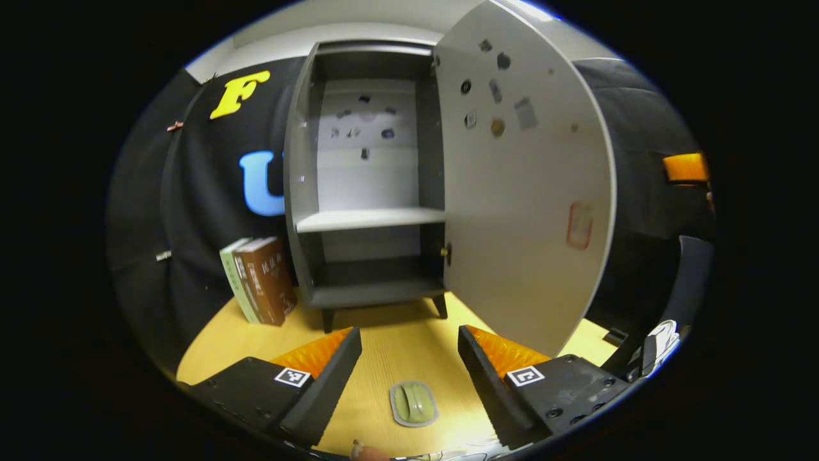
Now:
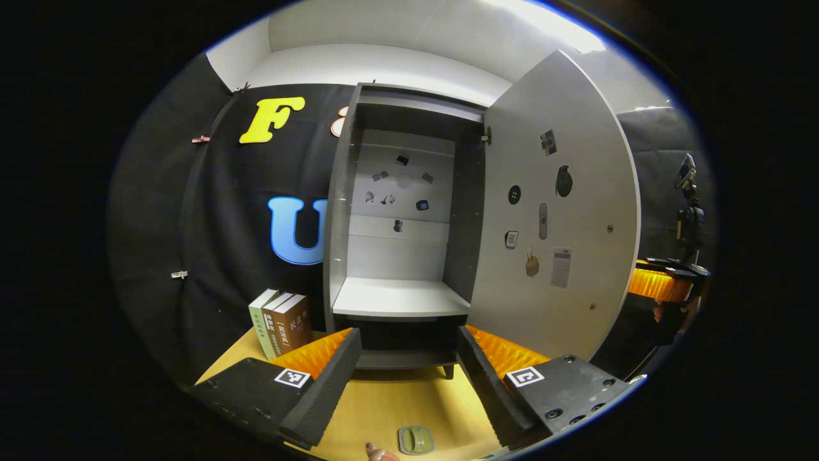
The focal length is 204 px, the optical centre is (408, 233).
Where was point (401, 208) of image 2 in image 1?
[367, 138]
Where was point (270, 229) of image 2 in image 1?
[243, 184]
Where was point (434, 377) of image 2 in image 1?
[426, 315]
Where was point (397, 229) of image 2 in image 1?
[364, 157]
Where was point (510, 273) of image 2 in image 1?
[475, 153]
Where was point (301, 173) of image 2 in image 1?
[270, 128]
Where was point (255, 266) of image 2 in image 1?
[230, 223]
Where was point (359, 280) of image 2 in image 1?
[331, 213]
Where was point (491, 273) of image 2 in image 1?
[458, 164]
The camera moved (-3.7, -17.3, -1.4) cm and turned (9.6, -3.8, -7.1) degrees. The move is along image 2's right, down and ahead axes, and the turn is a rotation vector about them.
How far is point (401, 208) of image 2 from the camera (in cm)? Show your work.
In image 1: (367, 138)
Lens distortion: too large to triangulate
Estimated depth ≈ 72.8 cm
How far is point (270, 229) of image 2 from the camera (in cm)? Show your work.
In image 1: (243, 184)
Lens distortion: too large to triangulate
Estimated depth ≈ 72.9 cm
